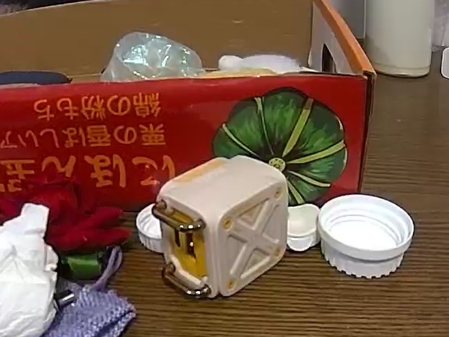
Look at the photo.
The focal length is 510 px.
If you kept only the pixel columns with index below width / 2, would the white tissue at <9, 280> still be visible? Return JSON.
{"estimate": "yes"}

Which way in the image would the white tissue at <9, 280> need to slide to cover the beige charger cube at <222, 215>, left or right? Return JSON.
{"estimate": "right"}

